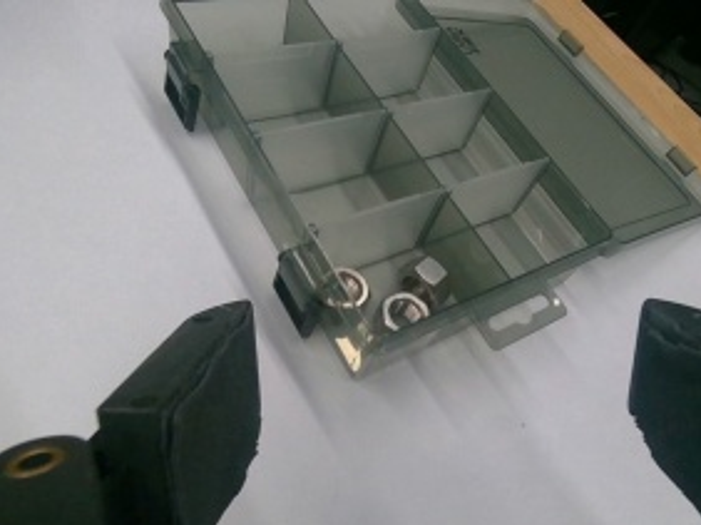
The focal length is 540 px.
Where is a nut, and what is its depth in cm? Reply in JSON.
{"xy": [426, 279], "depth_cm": 22.9}
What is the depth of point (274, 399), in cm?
20.6
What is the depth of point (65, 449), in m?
0.064
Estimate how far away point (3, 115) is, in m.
0.233
